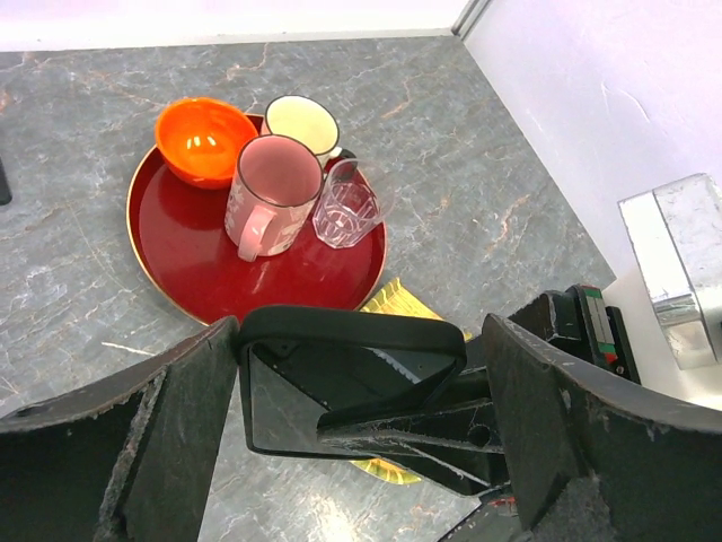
### Where is the black phone near column 328, row 378 left-right relative to the gripper fingers, and how far?
0.013 metres left

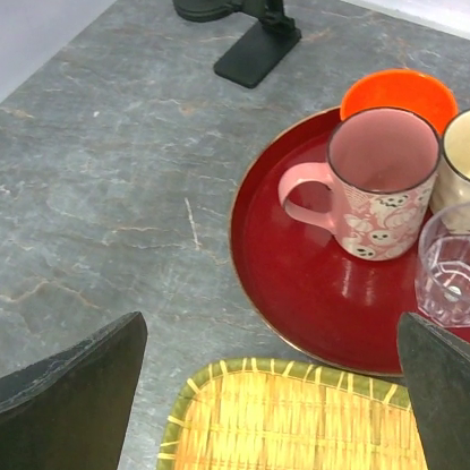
### Where is the bamboo tray near column 290, row 464 left-right relative to the gripper fingers, and how far?
0.013 metres right

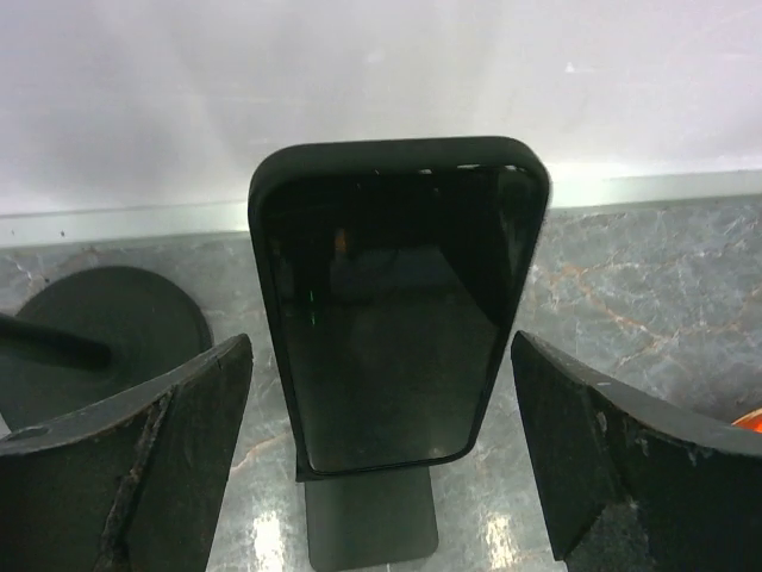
### Where is the round black disc left-right relative to the gripper fingers, and how far?
1) 0.153 metres left
2) 0.153 metres right
1

